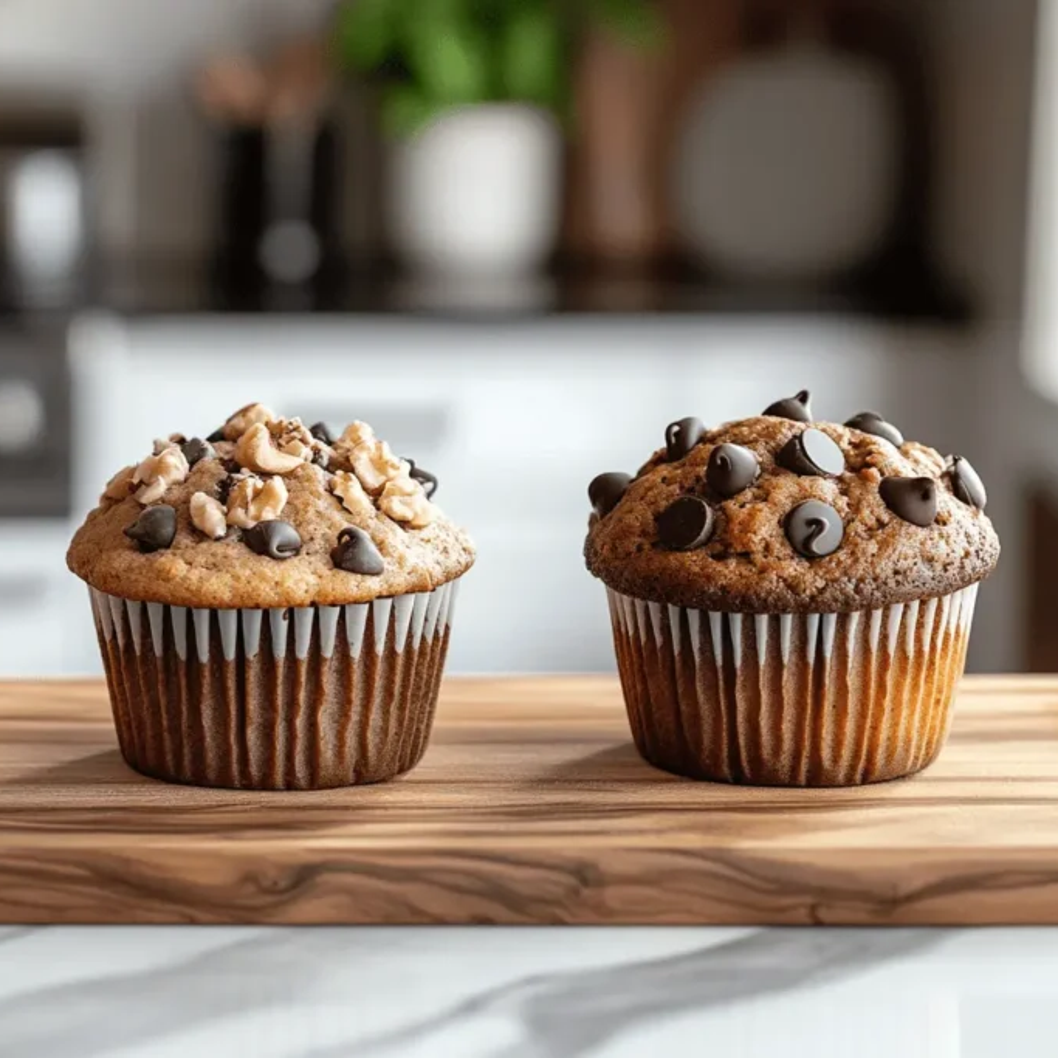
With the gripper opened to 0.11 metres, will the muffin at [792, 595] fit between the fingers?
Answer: yes
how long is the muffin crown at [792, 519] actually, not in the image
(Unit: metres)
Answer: 0.071
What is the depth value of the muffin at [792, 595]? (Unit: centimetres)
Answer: 53.7
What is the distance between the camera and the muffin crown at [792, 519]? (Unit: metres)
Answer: 0.537
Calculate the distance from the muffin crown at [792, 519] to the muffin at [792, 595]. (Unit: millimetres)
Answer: 14
